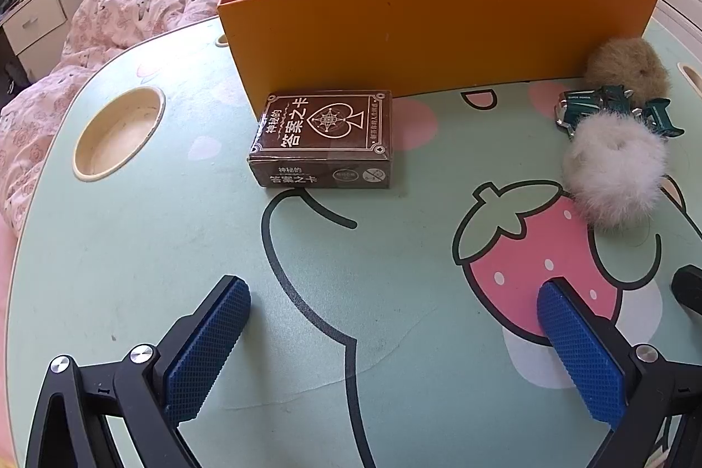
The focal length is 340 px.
Prompt: Is a leftward move in the image the correct choice for getting from the teal toy car to the brown card deck?
Response: yes

Prompt: For someone facing the lens head-on, which arm, right or left, would have to reach across their body to touch the teal toy car?
Response: right

Prompt: If air were blown at the brown fluffy scrunchie at column 625, row 66 from the photo's middle outward, which way would the brown fluffy scrunchie at column 625, row 66 be pushed, left or right?
Response: right

Prompt: Would the brown fluffy scrunchie at column 625, row 66 have to move rightward in the picture to reach its centre?
Response: no

Prompt: Trimming the image upward from its lower edge, which of the teal toy car or the white fluffy scrunchie at column 614, row 175 is the last to be trimmed off?
Response: the teal toy car

Prompt: To crop the teal toy car out of the photo while keeping the white fluffy scrunchie at column 614, row 175, which edge should you trim from: bottom or top?
Response: top

